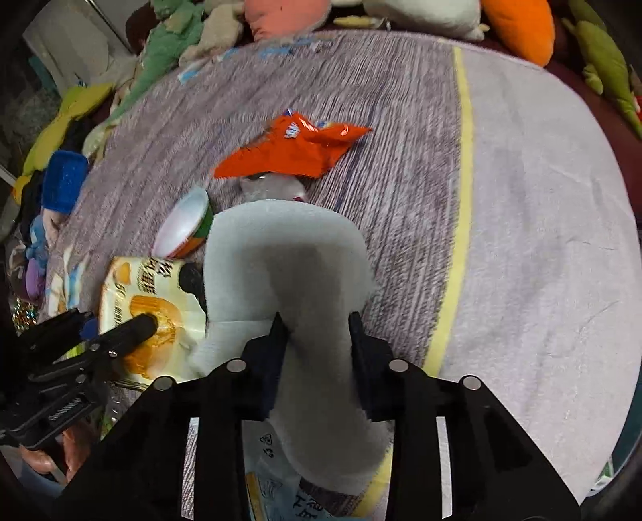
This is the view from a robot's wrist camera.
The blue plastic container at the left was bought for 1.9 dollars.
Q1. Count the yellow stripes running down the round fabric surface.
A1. One

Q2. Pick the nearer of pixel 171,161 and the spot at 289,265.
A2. the spot at 289,265

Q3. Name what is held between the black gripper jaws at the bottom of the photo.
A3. A white, soft-looking object

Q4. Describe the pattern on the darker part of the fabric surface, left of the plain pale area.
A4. It has fine, streaky lines in greyish purple and white.

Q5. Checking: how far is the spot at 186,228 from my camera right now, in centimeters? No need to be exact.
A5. 16cm

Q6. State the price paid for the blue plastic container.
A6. The blue plastic container cost 1.9 dollars.

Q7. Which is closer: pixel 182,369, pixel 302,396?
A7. pixel 302,396

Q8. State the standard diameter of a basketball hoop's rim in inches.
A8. 18 inches

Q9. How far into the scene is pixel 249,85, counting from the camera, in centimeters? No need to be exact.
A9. 27cm

